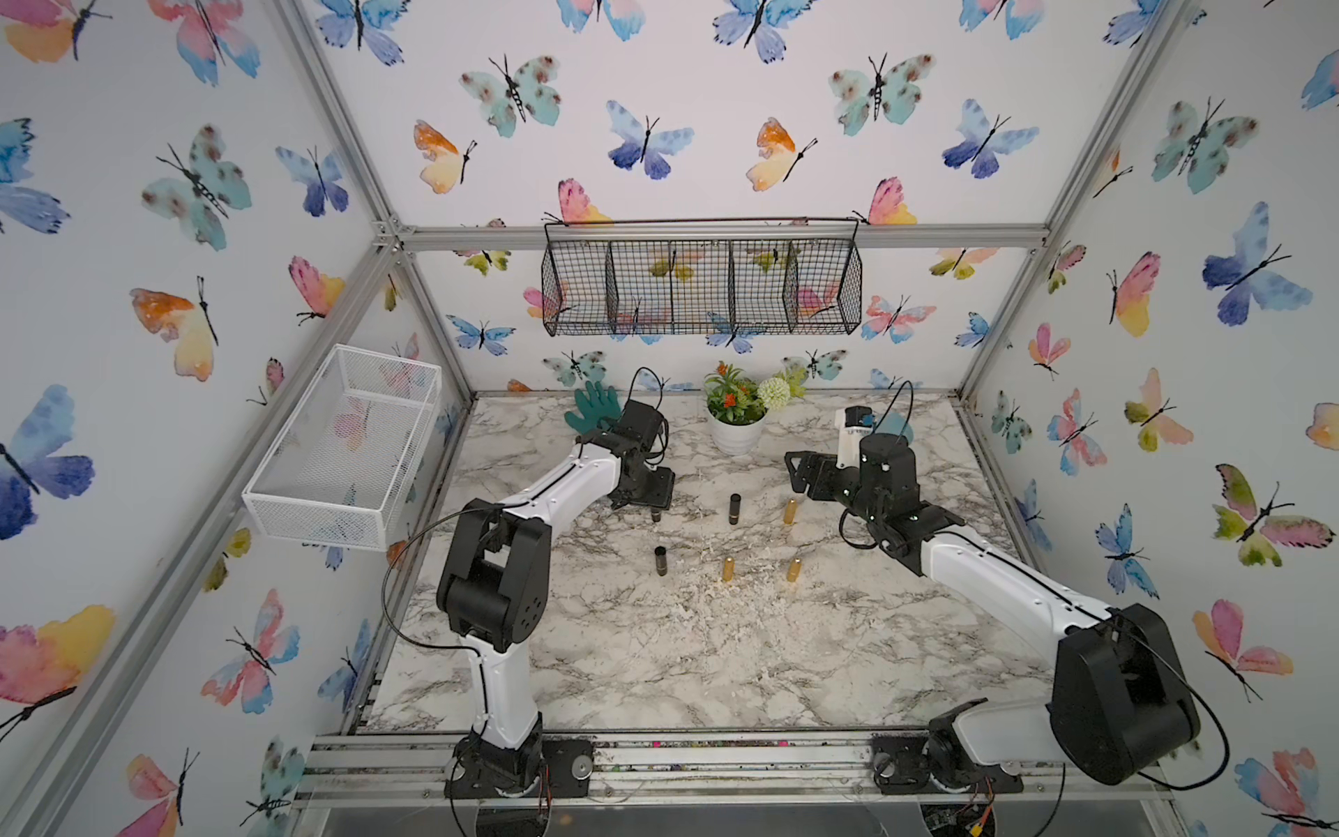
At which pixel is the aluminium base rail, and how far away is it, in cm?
(341, 767), 76.3 cm
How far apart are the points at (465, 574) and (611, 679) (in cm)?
41.6
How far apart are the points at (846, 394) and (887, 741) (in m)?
0.723
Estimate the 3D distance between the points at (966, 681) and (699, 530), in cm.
50.1
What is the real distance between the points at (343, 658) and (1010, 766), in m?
1.032
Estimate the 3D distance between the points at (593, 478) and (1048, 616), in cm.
48.1
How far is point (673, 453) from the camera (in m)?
1.126
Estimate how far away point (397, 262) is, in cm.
95.5
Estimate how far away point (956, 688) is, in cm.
82.9
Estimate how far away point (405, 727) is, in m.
0.792
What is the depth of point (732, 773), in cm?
75.5
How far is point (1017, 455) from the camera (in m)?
1.102
